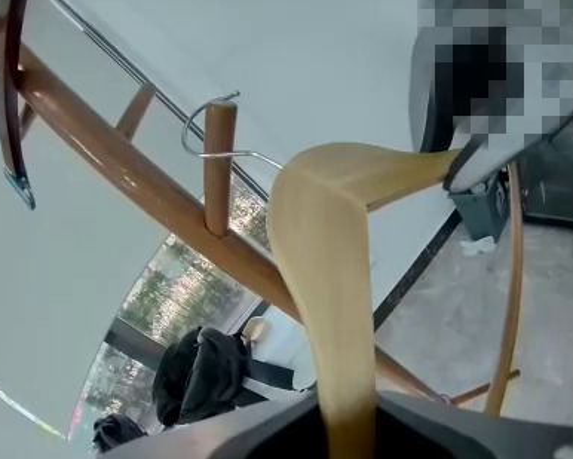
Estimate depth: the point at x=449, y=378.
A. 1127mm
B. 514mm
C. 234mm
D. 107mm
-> B.
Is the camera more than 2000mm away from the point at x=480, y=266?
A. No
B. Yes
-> A.
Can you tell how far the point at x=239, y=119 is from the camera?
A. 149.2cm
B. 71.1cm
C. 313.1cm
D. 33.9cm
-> B.
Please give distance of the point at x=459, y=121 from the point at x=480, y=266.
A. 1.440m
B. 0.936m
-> B.
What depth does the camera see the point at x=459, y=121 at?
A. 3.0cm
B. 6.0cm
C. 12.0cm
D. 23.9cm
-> C.
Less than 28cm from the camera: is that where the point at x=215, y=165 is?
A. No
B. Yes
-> B.
